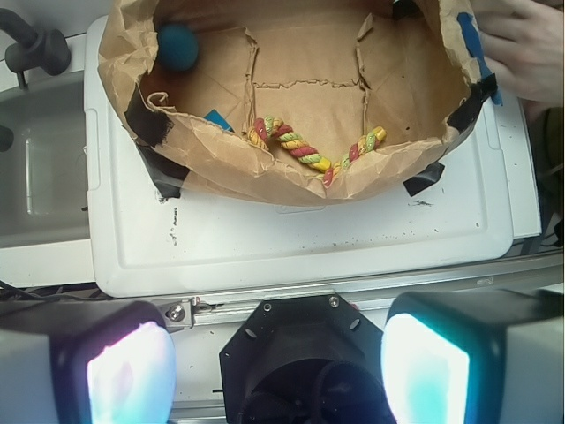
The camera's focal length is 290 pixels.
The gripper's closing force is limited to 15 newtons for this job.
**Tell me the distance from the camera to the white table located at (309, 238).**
267 millimeters.

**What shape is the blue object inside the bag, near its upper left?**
Round, like a ball.

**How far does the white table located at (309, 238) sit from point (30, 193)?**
302 millimeters.

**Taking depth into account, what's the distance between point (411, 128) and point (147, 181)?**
257 millimeters.

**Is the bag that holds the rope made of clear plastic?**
No, it's brown paper.

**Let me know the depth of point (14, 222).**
295 millimeters.

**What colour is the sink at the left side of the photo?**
The sink is grey.

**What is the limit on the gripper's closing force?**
The closing force is limited to 15 newtons.

